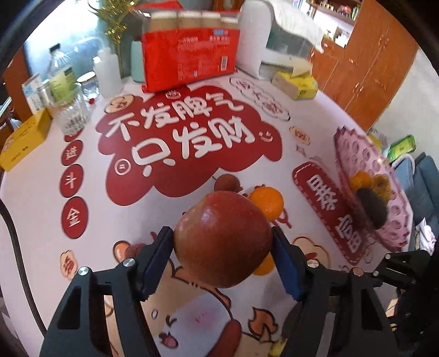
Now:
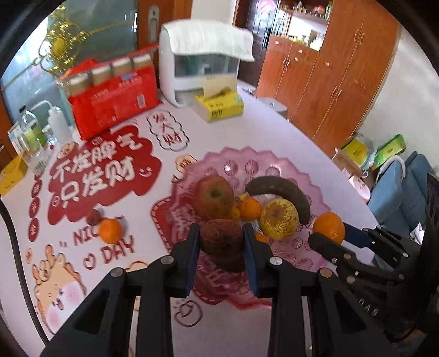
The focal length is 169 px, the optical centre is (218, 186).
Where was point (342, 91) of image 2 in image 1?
[363, 88]
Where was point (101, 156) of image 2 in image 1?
[191, 112]
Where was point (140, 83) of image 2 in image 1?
[228, 44]
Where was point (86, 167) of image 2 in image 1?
[171, 122]
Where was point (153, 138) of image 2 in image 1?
[252, 103]
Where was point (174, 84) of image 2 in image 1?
[262, 55]
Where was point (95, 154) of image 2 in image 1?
[179, 109]
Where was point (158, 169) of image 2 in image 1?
[277, 135]
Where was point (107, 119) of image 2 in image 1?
[188, 72]
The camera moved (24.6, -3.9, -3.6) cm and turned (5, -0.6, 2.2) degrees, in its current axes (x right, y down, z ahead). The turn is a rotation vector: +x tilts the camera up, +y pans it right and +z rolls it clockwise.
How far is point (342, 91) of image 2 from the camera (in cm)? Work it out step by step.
Same point in image 1: (363, 88)
Lens distortion: too large to triangulate
Estimated depth ≈ 108.1 cm
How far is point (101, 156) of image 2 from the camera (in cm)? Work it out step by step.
Same point in image 1: (191, 112)
Lens distortion: too large to triangulate
Estimated depth ≈ 35.1 cm
